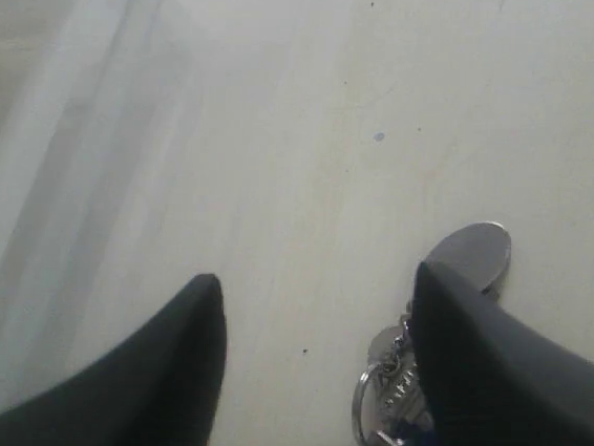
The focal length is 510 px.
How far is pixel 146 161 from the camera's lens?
0.317 meters

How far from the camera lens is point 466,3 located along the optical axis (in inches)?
9.43

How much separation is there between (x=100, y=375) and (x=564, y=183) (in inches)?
6.82

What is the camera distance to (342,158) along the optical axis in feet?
0.808

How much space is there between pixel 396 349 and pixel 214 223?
0.122 m

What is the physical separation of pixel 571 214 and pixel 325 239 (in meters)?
0.100

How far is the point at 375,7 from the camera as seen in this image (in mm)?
269

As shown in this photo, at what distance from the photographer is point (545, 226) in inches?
7.46

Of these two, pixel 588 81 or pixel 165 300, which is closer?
pixel 588 81

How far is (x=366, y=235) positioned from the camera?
225mm

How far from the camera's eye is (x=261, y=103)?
0.288 metres

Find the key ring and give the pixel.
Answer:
(384, 389)

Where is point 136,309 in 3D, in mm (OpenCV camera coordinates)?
(-85, 45, 280)

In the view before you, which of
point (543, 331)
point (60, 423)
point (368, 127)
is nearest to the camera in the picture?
point (60, 423)

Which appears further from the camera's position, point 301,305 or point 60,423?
point 301,305

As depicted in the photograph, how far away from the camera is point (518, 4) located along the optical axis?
8.85 inches

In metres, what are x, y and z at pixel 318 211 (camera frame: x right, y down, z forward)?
(0.010, -0.005, 0.242)

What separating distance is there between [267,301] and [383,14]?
0.158m
